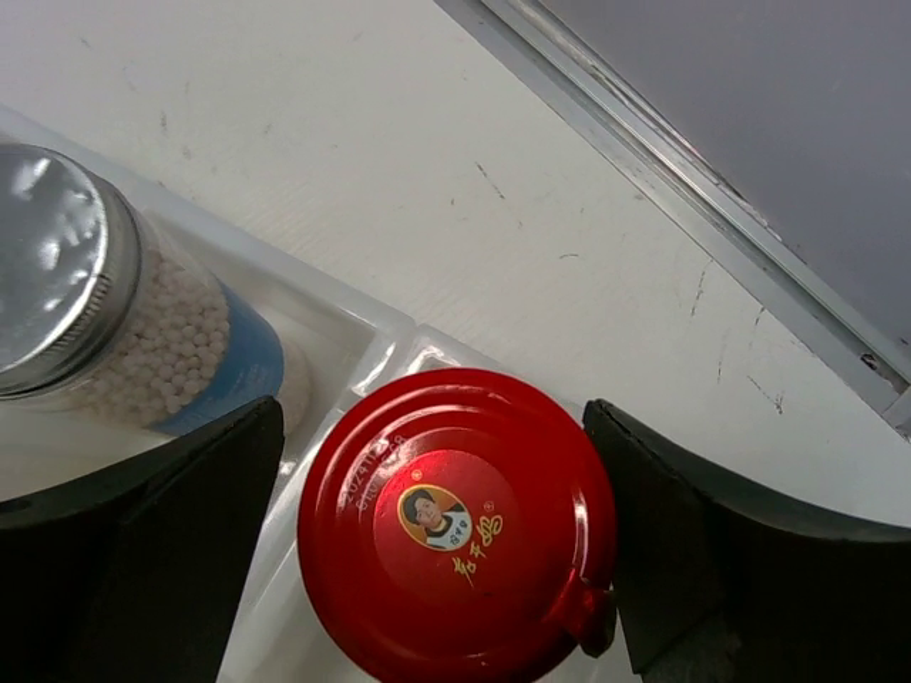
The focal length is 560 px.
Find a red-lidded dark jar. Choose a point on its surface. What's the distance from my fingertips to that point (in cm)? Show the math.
Where the fingertips would meet: at (432, 412), depth ~ 14.9 cm
Red-lidded dark jar: at (457, 522), depth ~ 11.0 cm
Ahead = object depth - fingertip depth = 11.0 - 14.9 = -3.9 cm
Right of the fingertips ~ 0.7 cm
Down from the fingertips ~ 1.8 cm
Straight-line distance = sqrt(ahead**2 + right**2 + down**2) = sqrt((-3.9)**2 + 0.7**2 + 1.8**2) = 4.4 cm
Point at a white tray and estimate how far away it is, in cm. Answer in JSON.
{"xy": [359, 342], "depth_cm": 26.3}
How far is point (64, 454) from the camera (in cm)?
25.7
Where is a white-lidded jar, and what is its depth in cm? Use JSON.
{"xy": [121, 333], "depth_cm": 12.6}
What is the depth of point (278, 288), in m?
0.271
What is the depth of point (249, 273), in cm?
26.8
